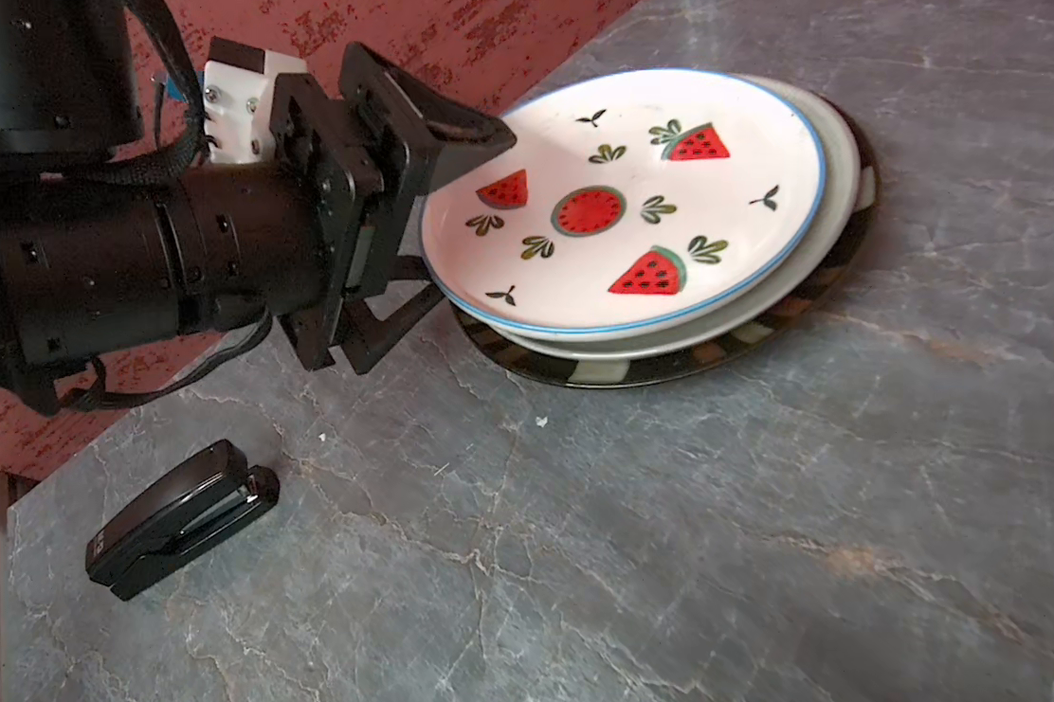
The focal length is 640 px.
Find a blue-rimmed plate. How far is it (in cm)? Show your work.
Pixel: (652, 192)
Opposite edges: (430, 269), (818, 140)
Size in the image = √((818 − 430)² + (269 − 140)²) = 409 px
True size ≈ 20.1 cm
Distance from the camera = focal length × true size / size in the image = 640 × 20.1 / 409 = 31.5 cm
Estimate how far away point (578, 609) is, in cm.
26.4
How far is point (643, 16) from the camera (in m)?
0.517
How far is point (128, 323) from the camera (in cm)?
20.8
